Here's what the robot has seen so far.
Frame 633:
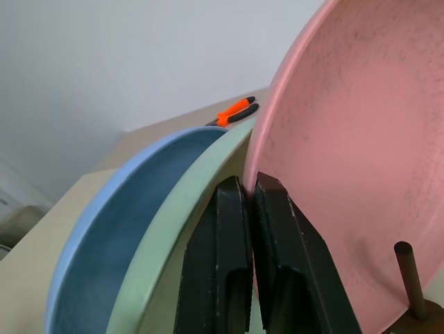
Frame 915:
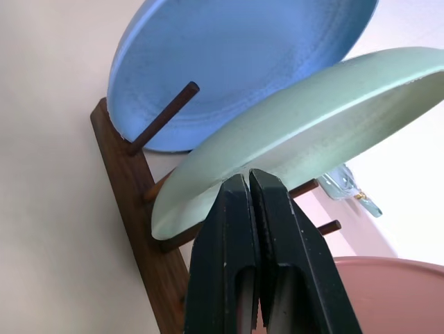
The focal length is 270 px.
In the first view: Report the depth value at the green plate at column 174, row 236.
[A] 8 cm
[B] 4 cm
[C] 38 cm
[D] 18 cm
[A]
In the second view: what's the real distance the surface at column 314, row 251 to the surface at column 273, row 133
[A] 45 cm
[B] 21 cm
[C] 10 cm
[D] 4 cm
[D]
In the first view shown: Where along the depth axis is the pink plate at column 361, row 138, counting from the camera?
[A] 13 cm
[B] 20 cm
[A]
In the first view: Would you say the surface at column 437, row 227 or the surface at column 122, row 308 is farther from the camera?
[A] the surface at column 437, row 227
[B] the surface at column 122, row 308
[A]
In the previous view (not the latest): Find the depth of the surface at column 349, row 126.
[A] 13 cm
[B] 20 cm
[A]
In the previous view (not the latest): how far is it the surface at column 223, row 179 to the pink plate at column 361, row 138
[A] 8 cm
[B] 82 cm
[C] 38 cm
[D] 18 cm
[A]
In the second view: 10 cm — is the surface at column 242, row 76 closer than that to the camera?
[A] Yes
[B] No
[B]
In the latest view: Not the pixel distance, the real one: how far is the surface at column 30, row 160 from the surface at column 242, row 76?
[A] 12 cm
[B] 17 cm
[B]
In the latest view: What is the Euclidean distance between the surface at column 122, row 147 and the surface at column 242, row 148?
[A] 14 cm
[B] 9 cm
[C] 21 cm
[A]
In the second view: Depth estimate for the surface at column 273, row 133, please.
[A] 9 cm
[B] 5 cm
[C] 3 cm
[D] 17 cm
[A]
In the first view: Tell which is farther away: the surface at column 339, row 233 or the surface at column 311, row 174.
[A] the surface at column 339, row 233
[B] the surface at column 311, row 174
[A]
